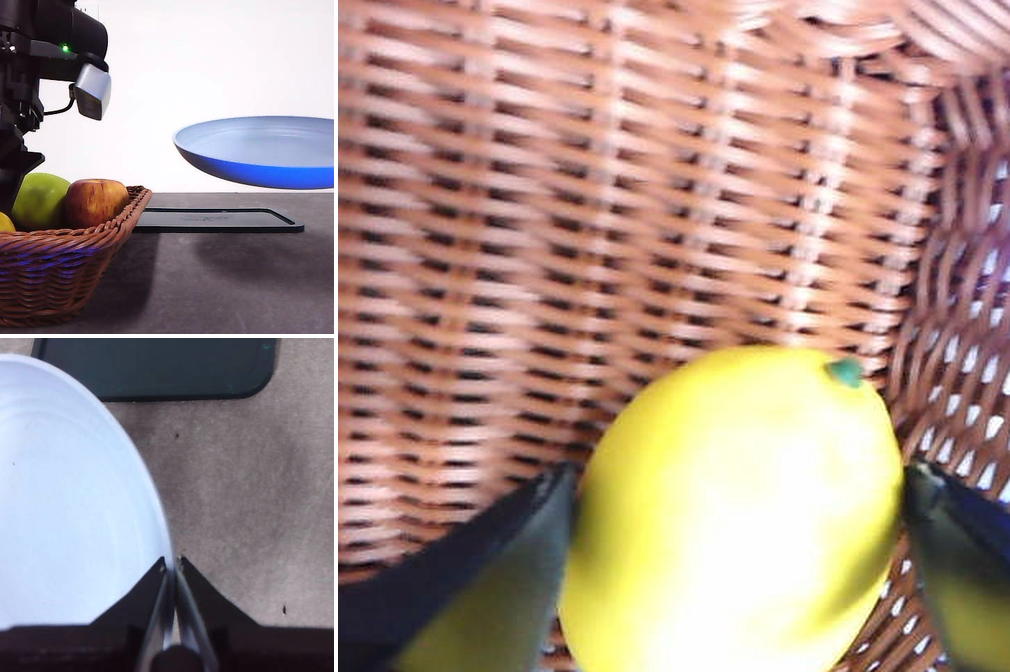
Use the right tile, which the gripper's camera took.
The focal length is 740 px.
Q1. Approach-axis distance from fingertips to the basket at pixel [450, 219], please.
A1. 33 mm along the approach axis.

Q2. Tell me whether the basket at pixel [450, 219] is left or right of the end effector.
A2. Left, that's it.

